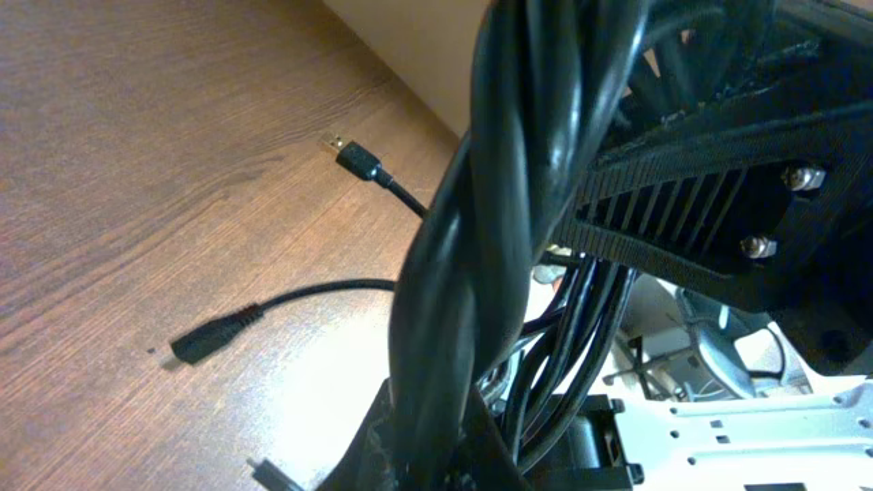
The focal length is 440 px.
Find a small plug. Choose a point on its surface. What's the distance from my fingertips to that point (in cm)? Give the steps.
Where the fingertips would meet: at (432, 403), depth ≈ 9.5 cm
Small plug: at (216, 333), depth ≈ 34.2 cm
Ahead = object depth - fingertip depth = 34.2 - 9.5 = 24.7 cm
Right of the fingertips ≈ -17.1 cm
Down from the fingertips ≈ 3.4 cm
Straight-line distance = √(ahead² + right² + down²) = √(24.7² + (-17.1)² + 3.4²) = 30.2 cm
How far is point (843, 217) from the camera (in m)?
0.10
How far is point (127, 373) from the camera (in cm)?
29.4
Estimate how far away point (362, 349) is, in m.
0.43
